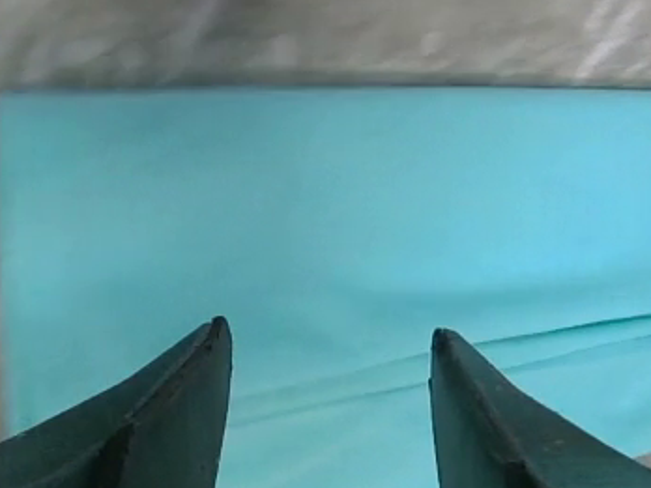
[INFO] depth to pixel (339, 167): 25.2 cm
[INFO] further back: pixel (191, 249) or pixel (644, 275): pixel (644, 275)
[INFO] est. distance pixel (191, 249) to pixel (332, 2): 9.0 cm
